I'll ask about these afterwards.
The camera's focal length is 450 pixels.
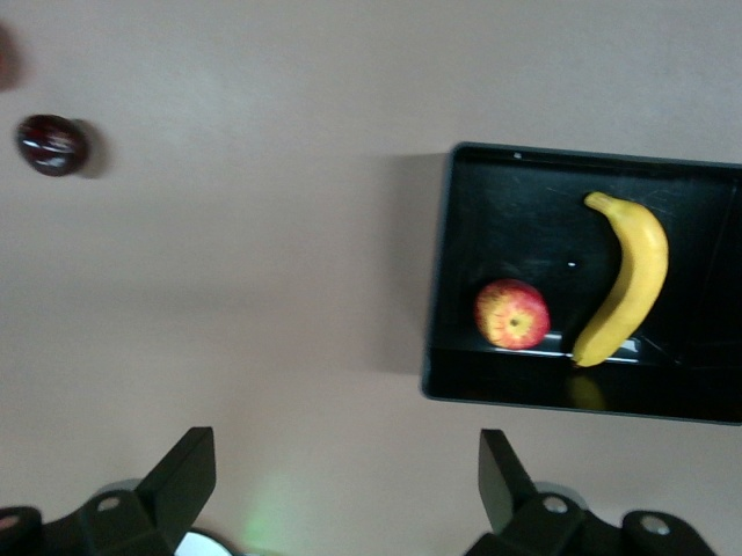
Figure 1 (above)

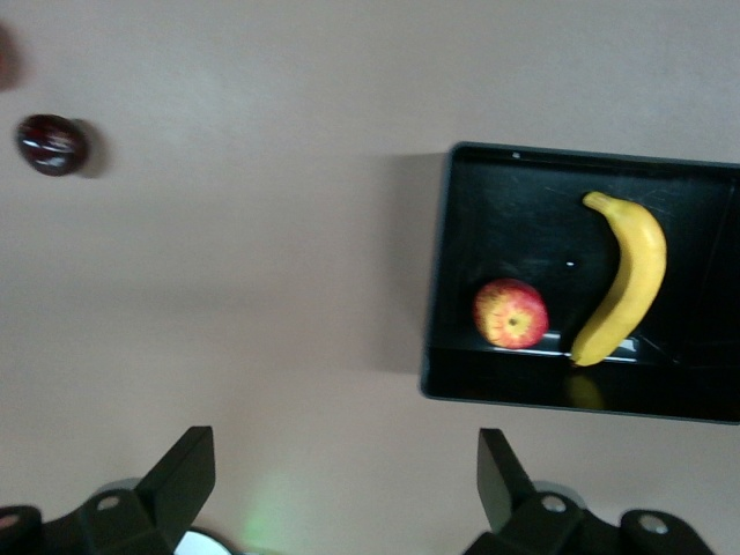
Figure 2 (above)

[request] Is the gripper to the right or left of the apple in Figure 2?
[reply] Left.
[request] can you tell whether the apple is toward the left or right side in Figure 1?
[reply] Right.
